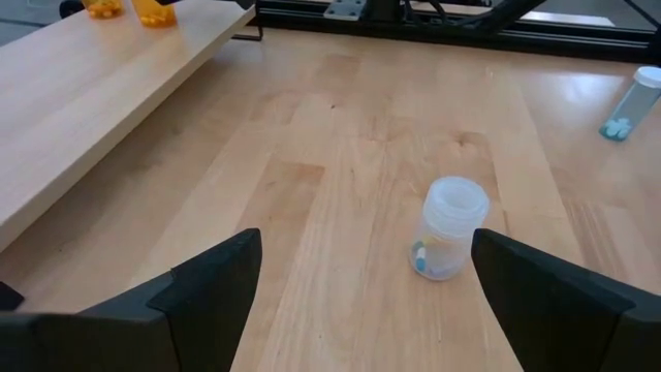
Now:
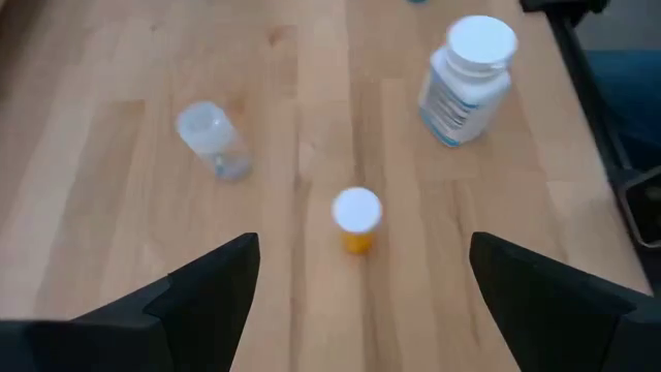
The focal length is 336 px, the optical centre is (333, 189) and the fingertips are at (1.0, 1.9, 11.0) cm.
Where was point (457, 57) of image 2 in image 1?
out of view
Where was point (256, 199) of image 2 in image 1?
[469, 310]
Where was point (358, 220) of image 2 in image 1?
out of view
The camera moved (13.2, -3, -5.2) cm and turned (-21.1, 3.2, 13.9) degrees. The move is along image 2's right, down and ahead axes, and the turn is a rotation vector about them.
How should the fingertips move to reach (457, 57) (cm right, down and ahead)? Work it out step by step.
Match in image 1: out of view, so can't triangulate
Depth by eye ~ 19.8 cm
Right of the camera ~ 7.4 cm
Down from the camera ~ -7.9 cm
Offset = (right, down, depth) - fingertips = (7.4, -7.9, 19.8) - (1.0, 1.9, 11.0) = (6.4, -9.8, 8.8) cm
Between the fingers? no
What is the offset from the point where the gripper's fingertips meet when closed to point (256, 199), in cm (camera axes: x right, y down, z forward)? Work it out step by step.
Match in image 1: (469, 310)
Lens distortion: small
Without the rotation = (469, 310) rotated by (21.1, -3.2, -13.9) degrees = (451, 150)
Shift in x = 451 - 256 = 195 px
Pixels from centre = 451 - 333 = 118 px
Depth = (focal length * move right - pixels from centre * move ahead) / shift = (336 * 13.2 - 118 * (-5.2)) / 195 = (4435.2 - (-613.6)) / 195 = 5048.8 / 195 = 25.9 cm
Right of the camera = (x - centre x) * depth / focal length = (256 - 333) * 25.9 / 336 = -5.9 cm
Down from the camera = (y - centre y) * depth / focal length = (199 - 189) * 25.9 / 336 = 0.8 cm
Offset = (right, down, depth) - fingertips = (-5.9, 0.8, 25.9) - (1.0, 1.9, 11.0) = (-6.9, -1.1, 14.9) cm
Between the fingers? no
